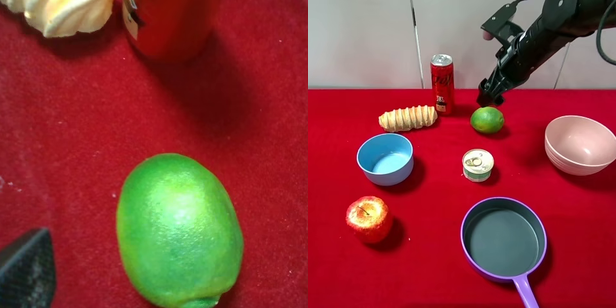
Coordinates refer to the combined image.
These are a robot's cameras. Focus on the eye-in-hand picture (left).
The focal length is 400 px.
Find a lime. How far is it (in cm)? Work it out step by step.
Position in the image: (179, 230)
Endpoints: (117, 230), (241, 230)
Span in the image = 241 − 117 = 124 px
Actual span ≈ 6.2 cm
Depth = focal length × actual span ÷ span in the image = 400 × 6.2 ÷ 124 = 20.0 cm
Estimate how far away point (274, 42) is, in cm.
28.6
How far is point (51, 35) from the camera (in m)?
0.243
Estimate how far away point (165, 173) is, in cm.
20.0
